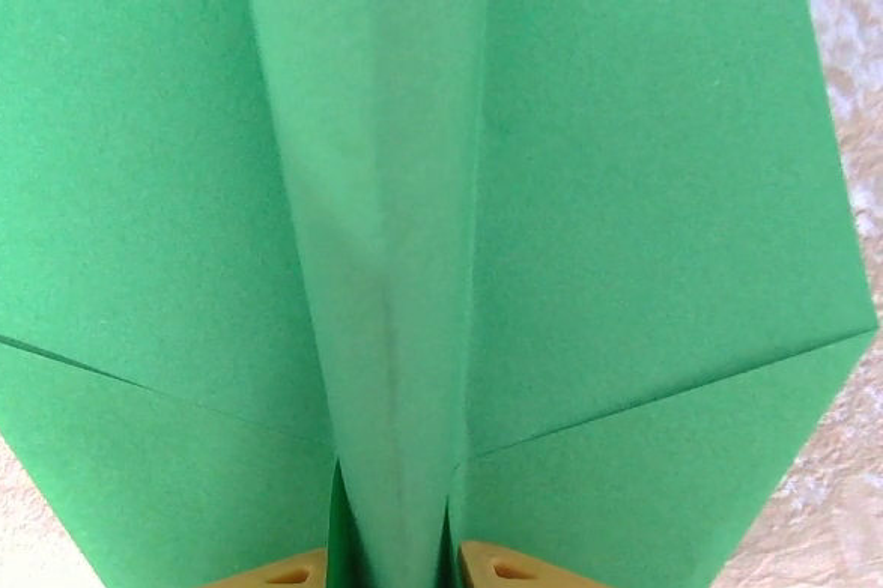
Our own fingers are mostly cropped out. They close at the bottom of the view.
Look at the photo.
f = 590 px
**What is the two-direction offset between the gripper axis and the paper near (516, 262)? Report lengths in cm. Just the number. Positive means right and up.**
[1.6, 4.7]

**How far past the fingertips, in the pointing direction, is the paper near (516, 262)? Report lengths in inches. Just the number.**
0.4

